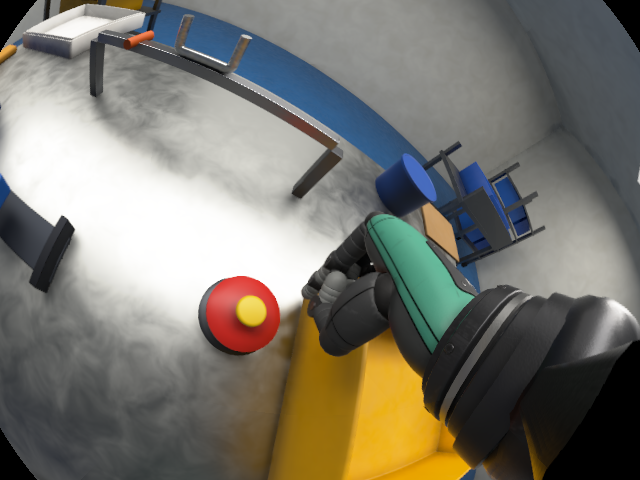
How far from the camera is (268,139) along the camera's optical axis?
1.488ft

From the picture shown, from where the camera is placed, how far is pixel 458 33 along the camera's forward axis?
2025 millimetres

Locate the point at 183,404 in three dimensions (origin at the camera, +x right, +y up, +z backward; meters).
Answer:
(-0.169, -0.203, -0.187)

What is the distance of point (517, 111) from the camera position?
2.750m

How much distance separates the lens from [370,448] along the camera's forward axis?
0.926 feet

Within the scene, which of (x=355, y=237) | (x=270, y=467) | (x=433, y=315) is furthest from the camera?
(x=270, y=467)

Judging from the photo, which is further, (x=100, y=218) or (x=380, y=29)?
(x=380, y=29)

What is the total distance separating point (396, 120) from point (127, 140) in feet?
14.965

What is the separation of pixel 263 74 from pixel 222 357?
291.2 centimetres

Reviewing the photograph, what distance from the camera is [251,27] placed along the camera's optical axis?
2487 millimetres

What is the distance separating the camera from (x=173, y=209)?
280 mm

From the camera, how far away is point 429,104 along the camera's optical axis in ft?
10.981

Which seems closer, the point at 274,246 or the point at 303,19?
the point at 274,246

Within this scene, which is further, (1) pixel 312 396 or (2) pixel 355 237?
(1) pixel 312 396

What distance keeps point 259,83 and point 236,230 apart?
96.67 inches

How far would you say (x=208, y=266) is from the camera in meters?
0.284

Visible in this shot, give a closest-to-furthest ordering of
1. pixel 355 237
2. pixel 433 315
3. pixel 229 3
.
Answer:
1. pixel 433 315
2. pixel 355 237
3. pixel 229 3

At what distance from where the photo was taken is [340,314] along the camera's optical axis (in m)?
0.104

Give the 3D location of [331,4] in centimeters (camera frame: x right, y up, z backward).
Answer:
(18.1, 369.8, -210.3)

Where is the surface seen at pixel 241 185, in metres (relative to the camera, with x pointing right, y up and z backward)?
(-0.138, 0.096, -0.368)

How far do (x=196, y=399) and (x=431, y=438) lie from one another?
0.575 meters

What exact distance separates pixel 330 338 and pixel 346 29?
4.216 meters

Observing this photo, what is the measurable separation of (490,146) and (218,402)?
18.715ft
